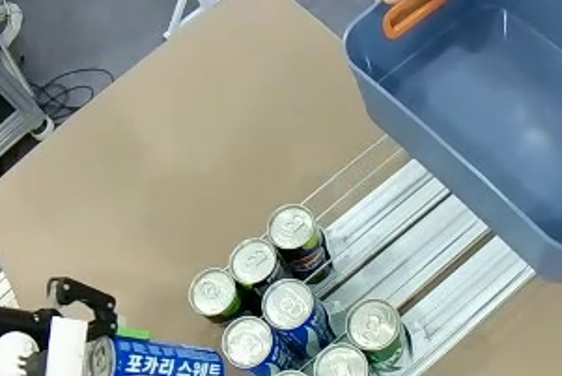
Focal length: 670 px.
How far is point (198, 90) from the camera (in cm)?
95.2
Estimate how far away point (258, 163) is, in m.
0.885
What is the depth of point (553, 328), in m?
0.734
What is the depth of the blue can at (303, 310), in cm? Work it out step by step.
Real size ~ 4.9 cm
Edge pixels: (279, 332), (317, 299)
Size in the image = sqrt((317 - 279)**2 + (332 - 299)**2) = 50 px
Distance from the camera = focal length * real size / size in the image = 670 * 4.9 / 50 = 65.7 cm
